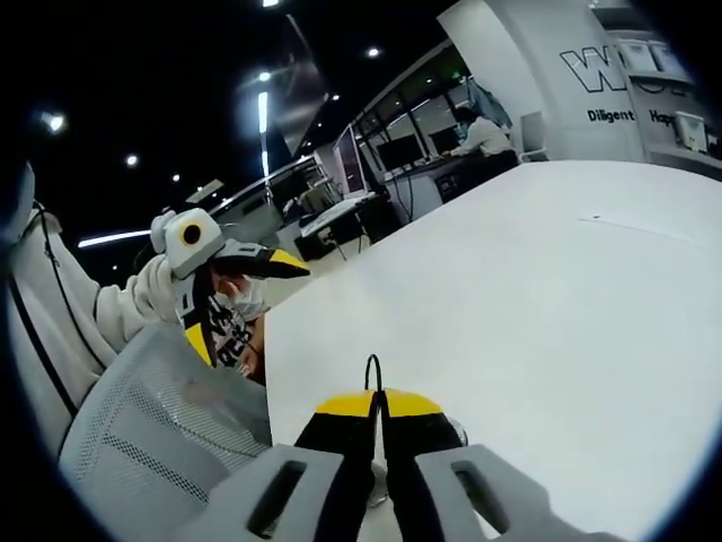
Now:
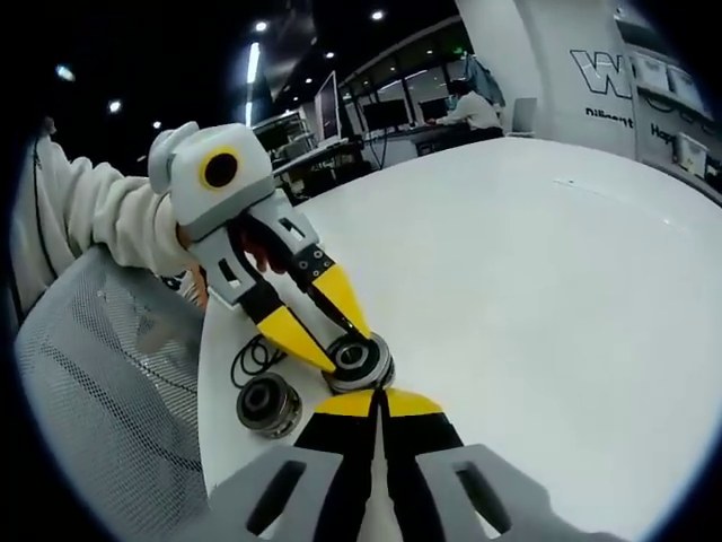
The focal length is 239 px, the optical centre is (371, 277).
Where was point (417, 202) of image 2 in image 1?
[457, 264]
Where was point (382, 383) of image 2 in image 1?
hidden
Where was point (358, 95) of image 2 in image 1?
[368, 134]
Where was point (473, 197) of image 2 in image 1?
[508, 252]
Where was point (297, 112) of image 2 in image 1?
[312, 157]
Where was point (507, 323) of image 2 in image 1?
[551, 391]
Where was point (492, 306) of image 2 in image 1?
[539, 377]
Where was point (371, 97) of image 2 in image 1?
[382, 135]
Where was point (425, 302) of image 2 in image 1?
[483, 379]
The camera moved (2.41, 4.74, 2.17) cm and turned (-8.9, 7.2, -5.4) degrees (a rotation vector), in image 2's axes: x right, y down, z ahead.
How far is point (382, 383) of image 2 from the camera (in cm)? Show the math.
In image 1: hidden, so can't triangulate
Depth by eye ≈ 12.3 cm
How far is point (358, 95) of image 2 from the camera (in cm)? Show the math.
In image 1: (368, 134)
Lens distortion: too large to triangulate
Depth by eye ≈ 375.4 cm
